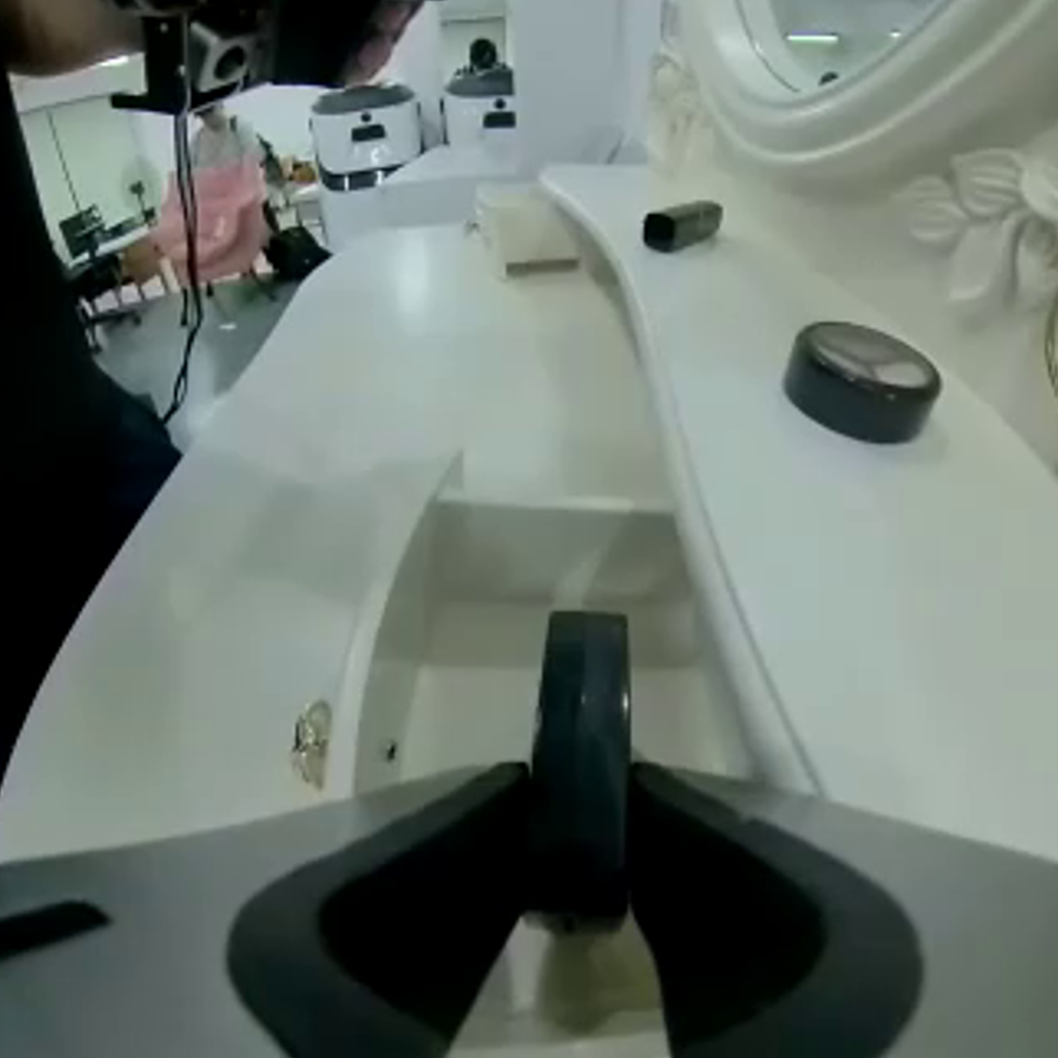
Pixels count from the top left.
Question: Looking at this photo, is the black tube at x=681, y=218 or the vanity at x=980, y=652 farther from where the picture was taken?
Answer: the black tube

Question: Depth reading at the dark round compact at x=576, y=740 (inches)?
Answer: 4.3in

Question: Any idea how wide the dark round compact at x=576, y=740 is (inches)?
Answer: 0.9in

